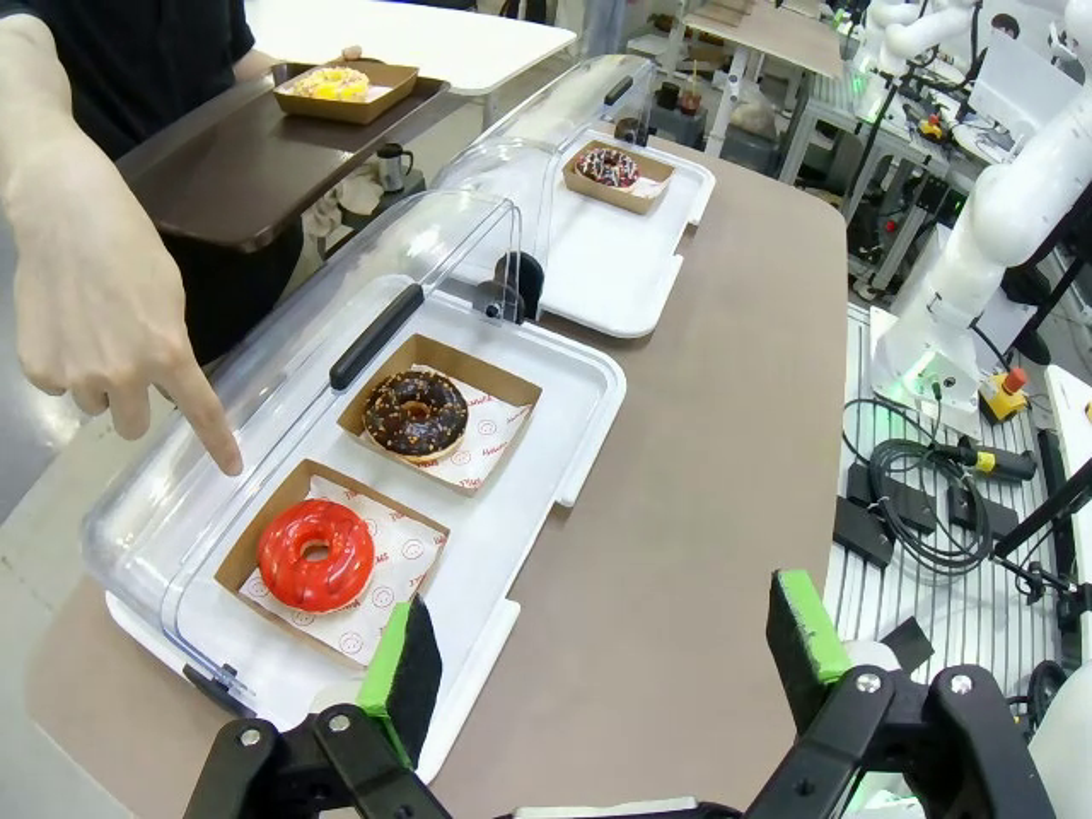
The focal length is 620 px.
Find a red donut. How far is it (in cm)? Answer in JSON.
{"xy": [325, 584], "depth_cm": 42.0}
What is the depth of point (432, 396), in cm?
54.7
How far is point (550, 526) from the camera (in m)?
0.522
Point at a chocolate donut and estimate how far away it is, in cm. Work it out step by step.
Position in the image: (415, 410)
Edges: (372, 392), (461, 436)
Span in pixels = √((461 - 372)² + (436 - 392)²) = 99 px
Real span ≈ 8.9 cm
Depth = focal length × real span / span in pixels = 620 × 8.9 / 99 = 55.7 cm
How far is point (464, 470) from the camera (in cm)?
53.2
